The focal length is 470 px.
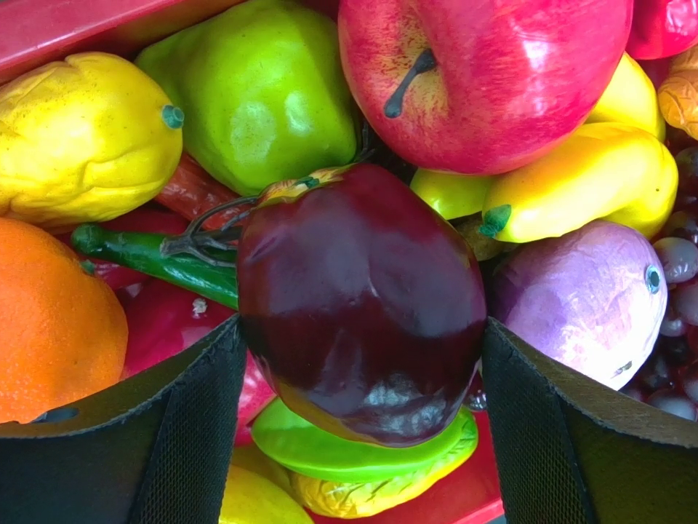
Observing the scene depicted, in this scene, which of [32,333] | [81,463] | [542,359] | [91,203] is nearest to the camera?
[81,463]

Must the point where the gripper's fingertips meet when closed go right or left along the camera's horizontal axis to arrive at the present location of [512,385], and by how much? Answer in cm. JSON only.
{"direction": "right", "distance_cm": 3.4}

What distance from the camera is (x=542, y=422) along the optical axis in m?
0.093

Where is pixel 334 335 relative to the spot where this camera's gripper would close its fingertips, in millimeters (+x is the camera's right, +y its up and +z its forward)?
(-9, 3, -35)

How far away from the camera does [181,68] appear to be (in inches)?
6.27

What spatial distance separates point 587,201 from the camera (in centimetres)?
14.8

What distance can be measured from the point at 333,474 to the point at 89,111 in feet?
0.548

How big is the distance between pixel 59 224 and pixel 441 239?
0.123 m

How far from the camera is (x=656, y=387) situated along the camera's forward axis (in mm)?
218

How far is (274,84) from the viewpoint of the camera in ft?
0.497

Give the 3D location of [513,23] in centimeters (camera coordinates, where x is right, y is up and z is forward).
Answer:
(3.6, 5.1, 10.0)

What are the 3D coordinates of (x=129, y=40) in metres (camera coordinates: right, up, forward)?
(-0.067, 0.068, 0.147)

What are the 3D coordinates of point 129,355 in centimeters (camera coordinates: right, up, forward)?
(-8.2, -3.5, 17.8)

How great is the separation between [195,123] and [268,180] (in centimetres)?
3.0

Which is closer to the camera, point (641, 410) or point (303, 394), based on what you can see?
point (641, 410)

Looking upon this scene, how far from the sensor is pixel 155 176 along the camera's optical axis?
145 millimetres

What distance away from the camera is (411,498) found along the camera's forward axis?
254 millimetres

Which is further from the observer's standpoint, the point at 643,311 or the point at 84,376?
the point at 643,311

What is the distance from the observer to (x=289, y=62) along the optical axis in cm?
15.1

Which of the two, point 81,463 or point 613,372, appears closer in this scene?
point 81,463

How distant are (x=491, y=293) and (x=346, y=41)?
0.324 feet

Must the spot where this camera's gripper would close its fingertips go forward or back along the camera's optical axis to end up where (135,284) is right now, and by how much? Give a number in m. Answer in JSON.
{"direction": "forward", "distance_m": 0.036}

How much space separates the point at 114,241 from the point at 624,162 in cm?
17.5

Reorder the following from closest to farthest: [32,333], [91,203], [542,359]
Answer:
[542,359] → [32,333] → [91,203]

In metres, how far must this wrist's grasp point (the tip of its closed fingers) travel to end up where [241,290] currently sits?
0.041

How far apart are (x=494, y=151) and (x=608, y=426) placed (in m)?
0.075

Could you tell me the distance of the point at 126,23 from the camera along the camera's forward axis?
0.132 m
